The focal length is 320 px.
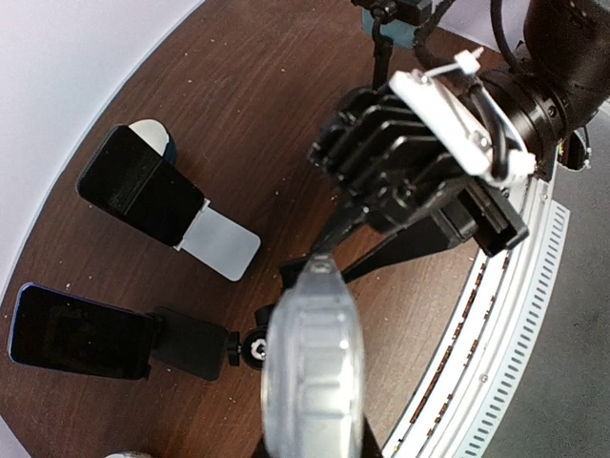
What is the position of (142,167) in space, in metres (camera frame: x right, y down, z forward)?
(-0.154, -0.064, 0.256)

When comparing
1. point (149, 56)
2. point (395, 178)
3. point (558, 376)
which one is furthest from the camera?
point (149, 56)

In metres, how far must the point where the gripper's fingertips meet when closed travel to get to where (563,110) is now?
0.167

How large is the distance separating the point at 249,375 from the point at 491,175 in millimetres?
364

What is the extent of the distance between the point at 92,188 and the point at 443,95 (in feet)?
0.851

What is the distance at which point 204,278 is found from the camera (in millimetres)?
402

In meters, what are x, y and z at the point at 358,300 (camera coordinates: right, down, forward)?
(0.055, 0.074, 0.379)

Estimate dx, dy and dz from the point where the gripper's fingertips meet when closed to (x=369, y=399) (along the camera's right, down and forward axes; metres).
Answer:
(0.066, 0.139, 0.254)

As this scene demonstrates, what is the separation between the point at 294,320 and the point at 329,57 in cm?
53.2

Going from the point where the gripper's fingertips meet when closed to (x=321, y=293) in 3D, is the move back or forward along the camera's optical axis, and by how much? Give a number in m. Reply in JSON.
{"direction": "back", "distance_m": 0.025}

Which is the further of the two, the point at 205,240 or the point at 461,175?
the point at 205,240

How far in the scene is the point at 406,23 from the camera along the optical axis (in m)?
0.264

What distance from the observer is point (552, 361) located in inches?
12.92

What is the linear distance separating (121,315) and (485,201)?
0.994 feet

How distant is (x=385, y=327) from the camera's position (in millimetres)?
368

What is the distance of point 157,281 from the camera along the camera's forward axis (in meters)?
0.407

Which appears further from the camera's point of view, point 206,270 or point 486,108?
point 206,270

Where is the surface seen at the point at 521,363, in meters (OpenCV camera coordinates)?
(0.271, 0.161, 0.334)

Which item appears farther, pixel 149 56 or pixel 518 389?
pixel 149 56

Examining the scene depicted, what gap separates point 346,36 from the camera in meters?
0.496

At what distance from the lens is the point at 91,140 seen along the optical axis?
49.4 centimetres

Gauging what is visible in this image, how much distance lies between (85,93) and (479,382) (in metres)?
0.818

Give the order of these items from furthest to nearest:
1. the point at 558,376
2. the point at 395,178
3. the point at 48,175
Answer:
the point at 48,175, the point at 558,376, the point at 395,178

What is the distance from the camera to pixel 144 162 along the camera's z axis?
25.6cm

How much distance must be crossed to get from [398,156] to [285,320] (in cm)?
4.4

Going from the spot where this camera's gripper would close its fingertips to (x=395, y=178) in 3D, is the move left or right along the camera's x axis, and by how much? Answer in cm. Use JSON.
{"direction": "right", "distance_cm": 1.8}

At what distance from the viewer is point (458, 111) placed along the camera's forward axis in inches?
3.32
